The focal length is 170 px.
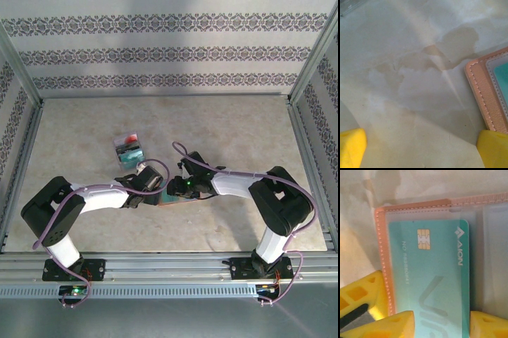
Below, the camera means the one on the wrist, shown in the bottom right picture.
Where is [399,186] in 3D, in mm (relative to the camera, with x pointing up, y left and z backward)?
(42, 15, -109)

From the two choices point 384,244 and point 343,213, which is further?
point 343,213

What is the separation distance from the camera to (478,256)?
8.0 centimetres

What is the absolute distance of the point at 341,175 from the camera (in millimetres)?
149

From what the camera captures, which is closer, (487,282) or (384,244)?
(487,282)

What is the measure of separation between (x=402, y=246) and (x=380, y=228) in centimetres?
2.6

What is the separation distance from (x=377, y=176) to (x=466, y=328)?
0.112m

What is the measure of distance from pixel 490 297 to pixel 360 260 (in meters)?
0.115

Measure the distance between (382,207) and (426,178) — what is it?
0.041 metres

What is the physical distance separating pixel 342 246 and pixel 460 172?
13.3 centimetres

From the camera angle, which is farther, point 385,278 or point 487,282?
point 385,278

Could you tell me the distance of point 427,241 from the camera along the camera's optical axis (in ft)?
0.305

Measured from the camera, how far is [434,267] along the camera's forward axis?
93mm

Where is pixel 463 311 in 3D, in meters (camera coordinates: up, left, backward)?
(-0.029, -0.020, -0.087)

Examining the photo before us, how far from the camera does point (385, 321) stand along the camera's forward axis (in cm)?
7.9

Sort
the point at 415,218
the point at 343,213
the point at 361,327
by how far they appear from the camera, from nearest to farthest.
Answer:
the point at 361,327
the point at 415,218
the point at 343,213

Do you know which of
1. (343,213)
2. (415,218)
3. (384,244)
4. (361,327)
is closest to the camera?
(361,327)

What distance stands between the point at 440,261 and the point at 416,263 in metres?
0.017

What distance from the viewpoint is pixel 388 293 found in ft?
0.413

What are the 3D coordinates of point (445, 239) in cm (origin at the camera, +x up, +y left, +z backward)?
(0.7, -1.1, -8.6)

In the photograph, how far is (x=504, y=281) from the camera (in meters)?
0.074

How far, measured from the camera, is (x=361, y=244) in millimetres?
149

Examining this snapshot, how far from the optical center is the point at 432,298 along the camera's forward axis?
3.88 inches
